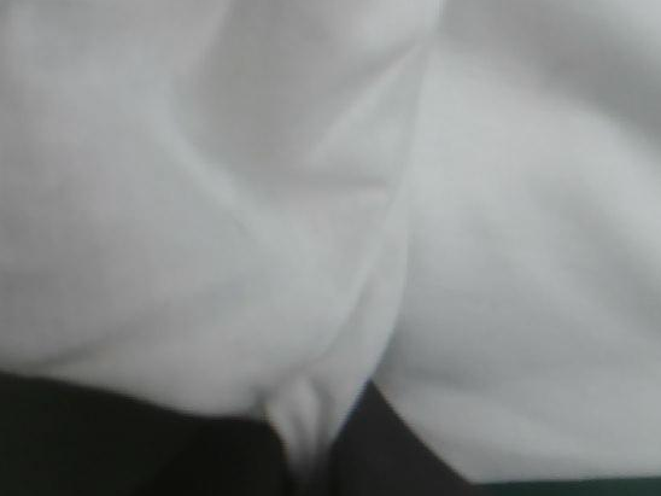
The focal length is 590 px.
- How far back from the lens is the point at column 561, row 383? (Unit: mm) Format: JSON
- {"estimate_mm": 114}
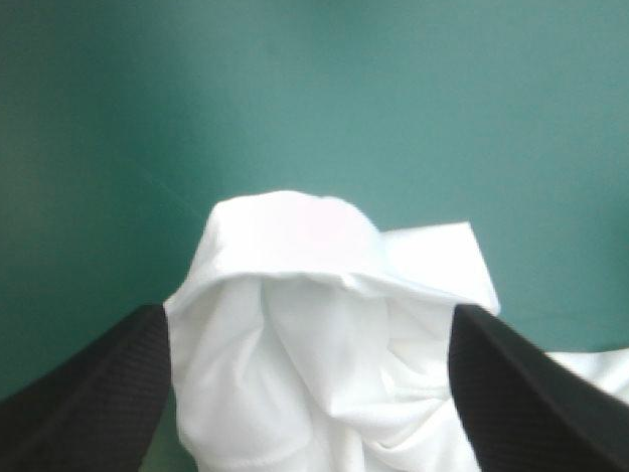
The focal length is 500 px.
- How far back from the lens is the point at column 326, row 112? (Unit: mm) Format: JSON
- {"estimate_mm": 306}
